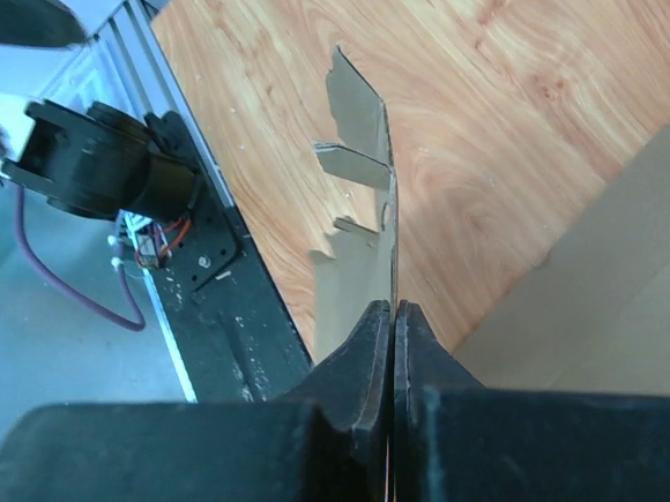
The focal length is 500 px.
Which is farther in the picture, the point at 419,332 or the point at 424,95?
the point at 424,95

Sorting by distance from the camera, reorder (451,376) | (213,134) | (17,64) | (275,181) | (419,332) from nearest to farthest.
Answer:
(451,376)
(419,332)
(275,181)
(213,134)
(17,64)

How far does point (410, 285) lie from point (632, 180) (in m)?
0.171

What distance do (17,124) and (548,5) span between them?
0.404 meters

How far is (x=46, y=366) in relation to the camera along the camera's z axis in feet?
1.930

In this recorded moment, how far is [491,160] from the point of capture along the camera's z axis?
361mm

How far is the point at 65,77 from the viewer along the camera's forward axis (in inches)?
27.25

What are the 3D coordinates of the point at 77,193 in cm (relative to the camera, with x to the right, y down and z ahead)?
(-19.3, -4.4, 39.8)

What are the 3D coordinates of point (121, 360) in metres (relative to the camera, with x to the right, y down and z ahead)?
(-0.213, 0.111, 0.524)

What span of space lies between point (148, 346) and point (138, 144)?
0.200m

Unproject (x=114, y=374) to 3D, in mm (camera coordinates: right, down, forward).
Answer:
(-220, 125, 525)

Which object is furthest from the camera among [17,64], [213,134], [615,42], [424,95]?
[17,64]

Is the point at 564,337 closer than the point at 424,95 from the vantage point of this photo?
Yes

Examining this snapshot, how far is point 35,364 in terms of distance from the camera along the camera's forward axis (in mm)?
600

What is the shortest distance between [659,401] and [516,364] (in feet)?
1.034

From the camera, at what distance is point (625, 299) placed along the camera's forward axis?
11.59 inches

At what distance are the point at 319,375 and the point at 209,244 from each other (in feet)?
1.345

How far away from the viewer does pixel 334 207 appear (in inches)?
16.83

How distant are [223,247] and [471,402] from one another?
455 mm

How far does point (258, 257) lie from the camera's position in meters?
0.460

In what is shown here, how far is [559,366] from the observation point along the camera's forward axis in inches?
12.13

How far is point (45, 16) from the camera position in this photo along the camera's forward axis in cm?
16.7

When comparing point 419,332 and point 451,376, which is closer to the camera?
point 451,376
